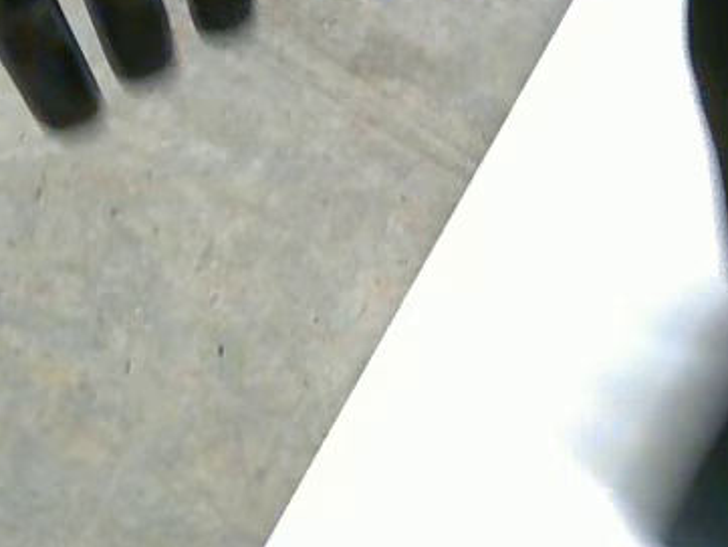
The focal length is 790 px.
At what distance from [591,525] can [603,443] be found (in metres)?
0.030

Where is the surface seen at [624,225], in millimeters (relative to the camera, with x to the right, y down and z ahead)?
(113, -21, 343)

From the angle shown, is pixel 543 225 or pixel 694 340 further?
pixel 543 225

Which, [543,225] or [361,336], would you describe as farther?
[361,336]

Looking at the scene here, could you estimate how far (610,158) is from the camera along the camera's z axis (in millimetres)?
390

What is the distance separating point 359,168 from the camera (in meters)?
0.578

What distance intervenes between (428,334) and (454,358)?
0.064 meters

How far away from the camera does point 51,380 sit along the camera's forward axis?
21.50 inches

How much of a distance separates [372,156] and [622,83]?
0.205 m

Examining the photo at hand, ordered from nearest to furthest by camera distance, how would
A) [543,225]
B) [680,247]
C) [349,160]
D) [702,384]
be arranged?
1. [702,384]
2. [680,247]
3. [543,225]
4. [349,160]

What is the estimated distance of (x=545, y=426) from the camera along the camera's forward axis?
0.316 m

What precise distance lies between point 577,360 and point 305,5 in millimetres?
351

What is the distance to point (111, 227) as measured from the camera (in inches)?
21.42

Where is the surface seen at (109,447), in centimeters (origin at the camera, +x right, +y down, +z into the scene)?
(-18.0, 12.3, 55.9)

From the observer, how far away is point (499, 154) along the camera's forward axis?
56.5 cm

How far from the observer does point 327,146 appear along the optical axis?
0.571 m

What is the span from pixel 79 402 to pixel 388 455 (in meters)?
0.235

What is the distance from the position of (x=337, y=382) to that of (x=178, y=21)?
0.920 feet

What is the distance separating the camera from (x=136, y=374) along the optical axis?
55.8 centimetres

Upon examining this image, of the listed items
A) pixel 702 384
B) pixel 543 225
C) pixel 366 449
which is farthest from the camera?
pixel 366 449

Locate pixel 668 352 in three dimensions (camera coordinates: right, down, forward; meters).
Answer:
(0.104, 0.027, 0.270)

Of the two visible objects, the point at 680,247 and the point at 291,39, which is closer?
the point at 680,247

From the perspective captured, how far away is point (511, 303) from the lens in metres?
0.406
